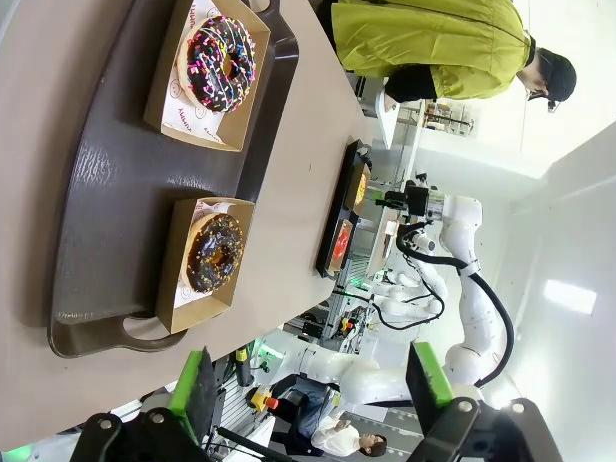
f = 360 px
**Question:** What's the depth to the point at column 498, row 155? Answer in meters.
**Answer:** Estimated at 4.099 m.

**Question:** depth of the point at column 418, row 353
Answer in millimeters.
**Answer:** Maybe 119 mm.

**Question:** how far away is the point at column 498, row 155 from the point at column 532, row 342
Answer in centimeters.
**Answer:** I'd say 234.0 cm.

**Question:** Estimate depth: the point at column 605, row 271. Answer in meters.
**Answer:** It's about 2.131 m away.

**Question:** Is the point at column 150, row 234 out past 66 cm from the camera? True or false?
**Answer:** false

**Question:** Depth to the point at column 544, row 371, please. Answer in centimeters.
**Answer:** Approximately 263.9 cm.

